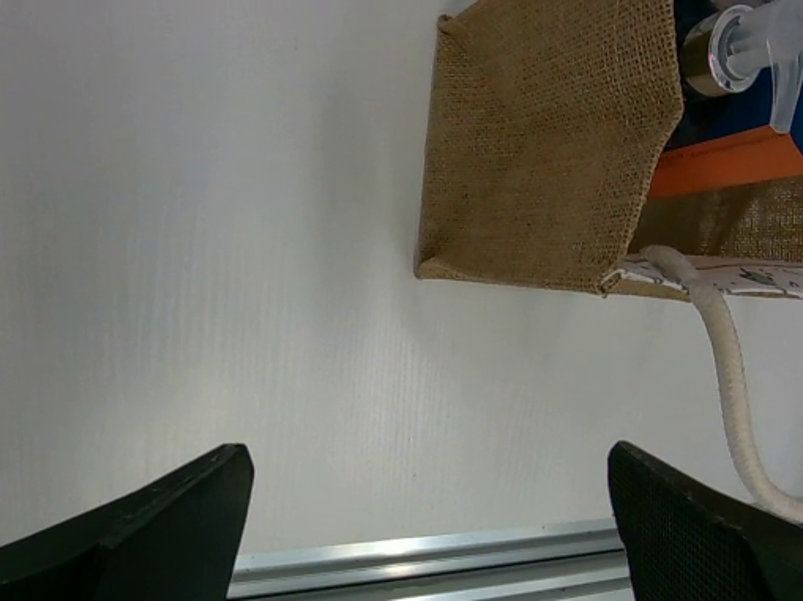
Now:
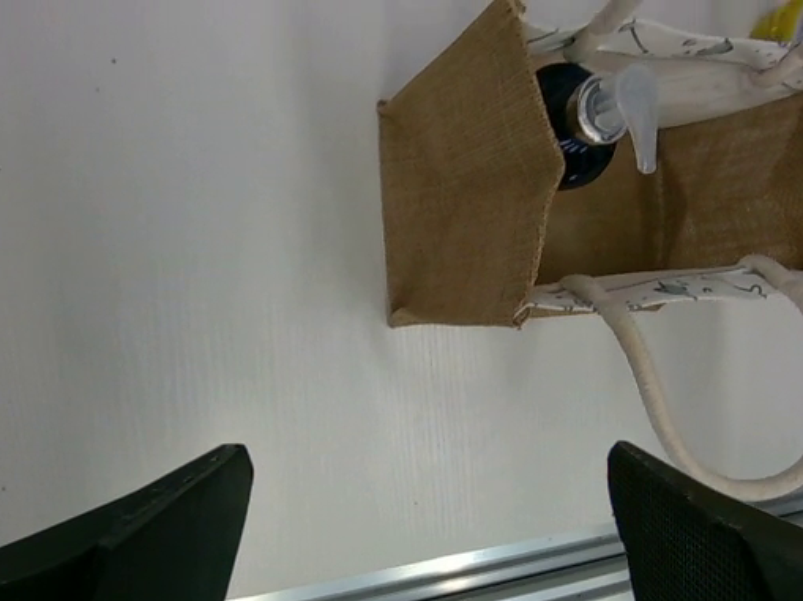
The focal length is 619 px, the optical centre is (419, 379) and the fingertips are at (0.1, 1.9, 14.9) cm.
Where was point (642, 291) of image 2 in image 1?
[728, 275]
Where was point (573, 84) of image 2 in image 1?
[695, 18]
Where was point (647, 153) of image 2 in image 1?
[786, 108]
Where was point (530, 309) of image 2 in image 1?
[620, 276]
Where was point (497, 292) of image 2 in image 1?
[573, 252]
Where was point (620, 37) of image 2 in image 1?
out of view
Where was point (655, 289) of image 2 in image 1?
[741, 275]
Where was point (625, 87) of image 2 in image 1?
[780, 22]
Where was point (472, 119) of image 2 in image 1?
[567, 43]
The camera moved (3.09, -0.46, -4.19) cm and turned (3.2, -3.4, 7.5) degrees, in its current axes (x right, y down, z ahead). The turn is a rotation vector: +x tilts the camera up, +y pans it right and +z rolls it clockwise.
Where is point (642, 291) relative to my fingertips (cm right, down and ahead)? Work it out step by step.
In image 1: (728, 275)
Lens distortion: small
Corrected for the turn = (728, 275) rotated by (-3.2, 3.4, -7.5) degrees = (757, 265)
Disparity in x = 757 - 642 = 115 px
Pixels from centre = 757 - 419 = 338 px
Depth = (focal length · move right - pixels from centre · move ahead) / disparity = (619 · 3.09 - 338 · (-4.19)) / 115 = (1912.71 - (-1416.22)) / 115 = 3328.93 / 115 = 28.9 cm
Right of the camera = (x - centre x) · depth / focal length = (642 - 419) · 28.9 / 619 = 10.4 cm
Down from the camera = (y - centre y) · depth / focal length = (291 - 379) · 28.9 / 619 = -4.1 cm
Offset = (right, down, depth) - fingertips = (10.4, -4.1, 28.9) - (0.1, 1.9, 14.9) = (10.3, -6.0, 14.0) cm
If I closed now, would that point be between the fingertips? no
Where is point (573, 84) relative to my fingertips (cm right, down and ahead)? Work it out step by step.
In image 1: (695, 18)
Lens distortion: small
Corrected for the turn = (695, 18) rotated by (-3.2, 3.4, -7.5) degrees = (683, 20)
Disparity in x = 683 - 573 = 110 px
Pixels from centre = 683 - 419 = 264 px
Depth = (focal length · move right - pixels from centre · move ahead) / disparity = (619 · 3.09 - 264 · (-4.19)) / 110 = (1912.71 - (-1106.16)) / 110 = 3018.87 / 110 = 27.4 cm
Right of the camera ≈ 6.9 cm
Down from the camera ≈ -13.3 cm
Offset = (right, down, depth) - fingertips = (6.9, -13.3, 27.4) - (0.1, 1.9, 14.9) = (6.8, -15.2, 12.5) cm
If I closed now, would that point be between the fingertips? no
